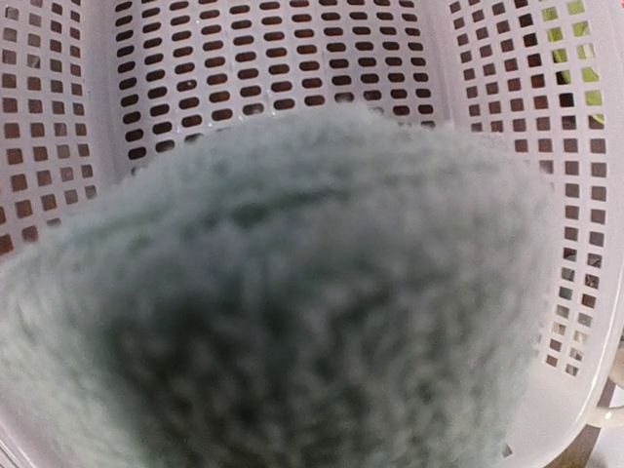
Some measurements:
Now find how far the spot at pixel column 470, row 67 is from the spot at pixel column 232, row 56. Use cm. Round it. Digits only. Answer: 13
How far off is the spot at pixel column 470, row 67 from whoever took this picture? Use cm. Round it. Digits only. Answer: 15
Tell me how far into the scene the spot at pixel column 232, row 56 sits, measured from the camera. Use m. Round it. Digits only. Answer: 0.15
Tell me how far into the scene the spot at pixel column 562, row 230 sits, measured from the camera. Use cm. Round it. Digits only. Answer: 13
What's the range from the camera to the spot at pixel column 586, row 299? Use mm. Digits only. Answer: 120
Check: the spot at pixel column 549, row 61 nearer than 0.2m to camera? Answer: yep
